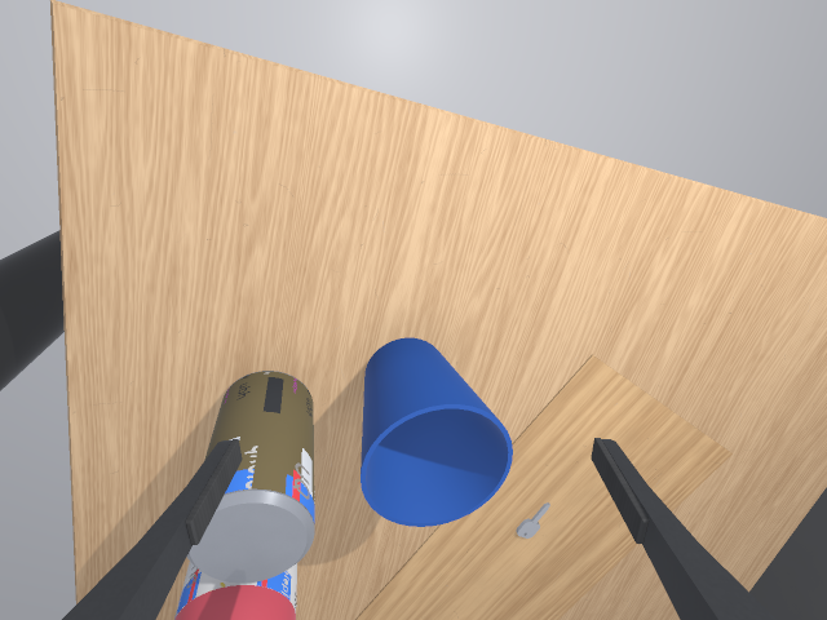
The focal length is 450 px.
Follow the gripper's pointing line: does it get within 0.05 m of the can? Answer yes or no. Answer: No
In a straight line, how far is the cup from the fingertips? (Unit: m) Round it. Answer: About 0.23 m straight-line.
Before grasping the key, what lateral and vertical alignment move is needed? (Unit: m) Round it. Answer: 0.12 m right and 0.30 m down, then it's aligned.
